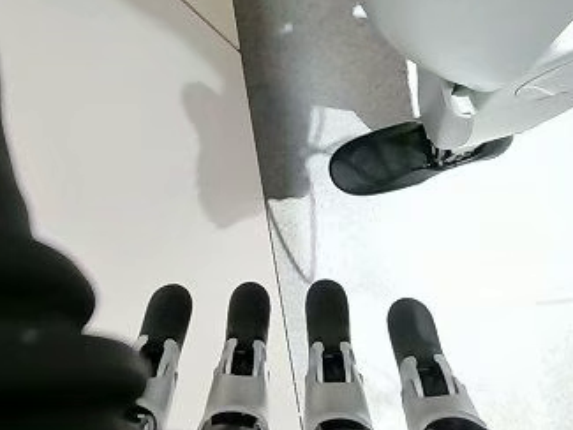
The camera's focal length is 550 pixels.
From the camera, how far is point <270, 163>? 603 millimeters
As seen in the photo, which lies farther from the camera: point <203, 332> or point <41, 50>? Point <203, 332>
Need depth of point <295, 240> from the camera. 601 millimeters
What is the distance between the camera and point <53, 138>? 217 millimeters
